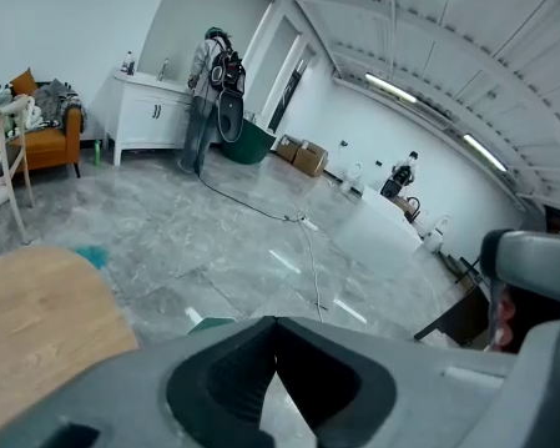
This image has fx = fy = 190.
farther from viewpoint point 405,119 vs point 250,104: Point 405,119
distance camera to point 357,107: 15 feet
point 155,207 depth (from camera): 4 feet
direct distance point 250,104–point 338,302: 11 feet
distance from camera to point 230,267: 4 feet
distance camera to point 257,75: 9 feet
